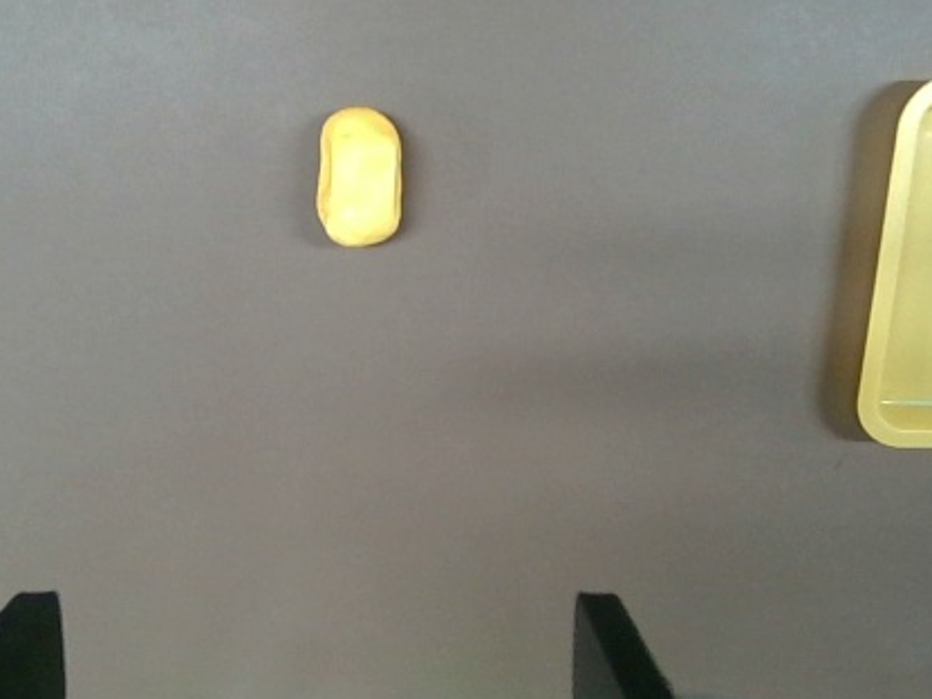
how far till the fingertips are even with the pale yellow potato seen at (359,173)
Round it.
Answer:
around 0.40 m
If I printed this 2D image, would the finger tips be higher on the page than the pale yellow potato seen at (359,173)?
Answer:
no
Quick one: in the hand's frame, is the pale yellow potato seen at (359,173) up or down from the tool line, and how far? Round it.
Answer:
up 0.12 m
